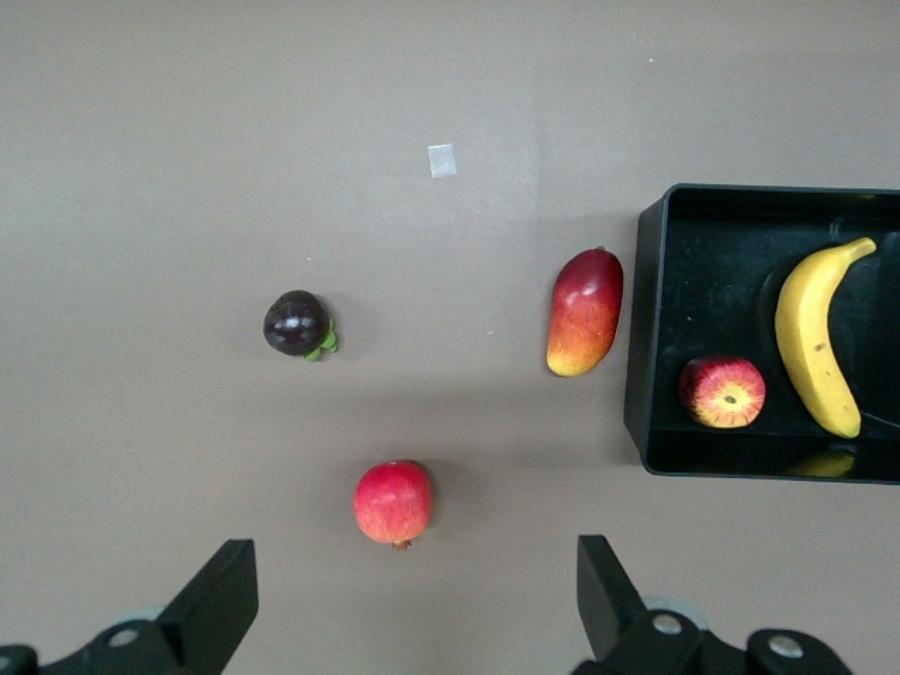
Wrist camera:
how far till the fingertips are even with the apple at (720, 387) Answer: Approximately 0.318 m.
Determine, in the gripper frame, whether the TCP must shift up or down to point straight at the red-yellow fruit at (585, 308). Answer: You'd move up.
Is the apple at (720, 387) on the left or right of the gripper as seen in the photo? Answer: That's right.
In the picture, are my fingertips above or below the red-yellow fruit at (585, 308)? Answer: In the picture, the fingertips are below the red-yellow fruit at (585, 308).
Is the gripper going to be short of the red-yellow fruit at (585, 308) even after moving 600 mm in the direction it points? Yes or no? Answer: No.
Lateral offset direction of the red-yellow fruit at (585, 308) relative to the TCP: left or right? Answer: It's right for the red-yellow fruit at (585, 308).
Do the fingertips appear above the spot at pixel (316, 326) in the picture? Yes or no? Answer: No.
